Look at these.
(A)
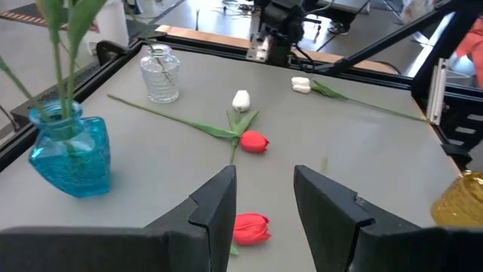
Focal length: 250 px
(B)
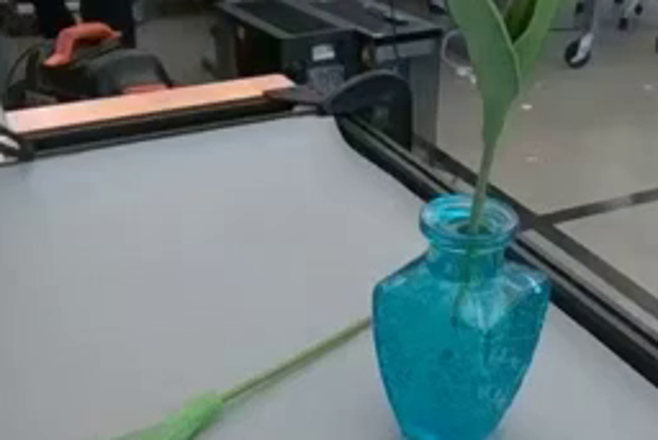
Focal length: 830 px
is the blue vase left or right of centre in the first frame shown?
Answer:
left
